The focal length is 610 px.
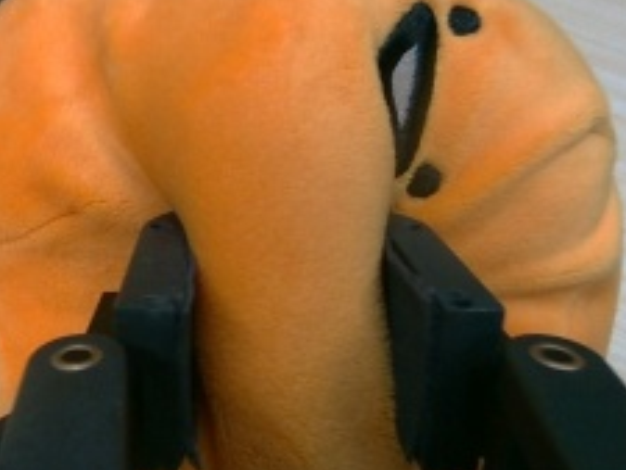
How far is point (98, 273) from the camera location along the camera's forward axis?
0.107 m

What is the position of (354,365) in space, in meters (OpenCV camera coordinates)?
(0.006, 0.019, 0.088)

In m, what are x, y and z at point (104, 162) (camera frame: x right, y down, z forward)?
(-0.037, -0.013, 0.102)

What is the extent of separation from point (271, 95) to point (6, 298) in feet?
0.212

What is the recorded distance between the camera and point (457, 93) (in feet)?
0.374

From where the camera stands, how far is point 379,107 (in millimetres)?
92

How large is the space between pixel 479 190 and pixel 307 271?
0.046 meters

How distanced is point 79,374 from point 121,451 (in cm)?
1.4

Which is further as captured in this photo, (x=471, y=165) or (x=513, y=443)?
(x=471, y=165)

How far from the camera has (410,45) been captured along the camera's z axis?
4.29 inches

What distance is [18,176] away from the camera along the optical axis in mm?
106

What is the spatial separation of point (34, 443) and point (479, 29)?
3.96 inches

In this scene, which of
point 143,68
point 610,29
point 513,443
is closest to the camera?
point 513,443

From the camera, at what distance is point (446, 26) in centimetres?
11.2

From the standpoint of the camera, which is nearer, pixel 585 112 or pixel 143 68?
pixel 143 68

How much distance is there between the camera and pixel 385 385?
0.297ft

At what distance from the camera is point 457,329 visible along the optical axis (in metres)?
0.077

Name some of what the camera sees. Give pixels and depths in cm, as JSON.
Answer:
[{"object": "soft orange plush toy", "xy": [265, 120], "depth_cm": 8.6}]
